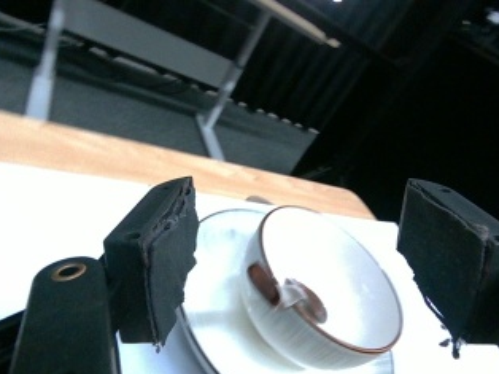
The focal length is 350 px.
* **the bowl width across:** 4 in
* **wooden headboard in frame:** false
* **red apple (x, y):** not in this picture
